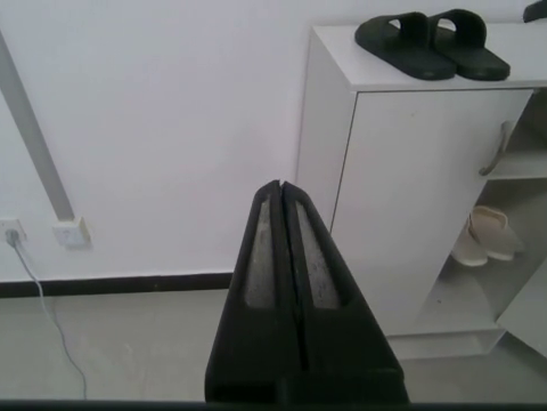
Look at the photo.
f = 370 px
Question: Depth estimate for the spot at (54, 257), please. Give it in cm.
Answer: 104.0 centimetres.

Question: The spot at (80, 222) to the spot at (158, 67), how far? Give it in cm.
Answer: 47.2 centimetres.

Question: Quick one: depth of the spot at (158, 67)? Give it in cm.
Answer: 77.7 centimetres.

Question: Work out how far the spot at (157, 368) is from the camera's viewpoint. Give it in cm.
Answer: 102.3 centimetres.

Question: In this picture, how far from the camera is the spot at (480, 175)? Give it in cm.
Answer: 68.4 centimetres.

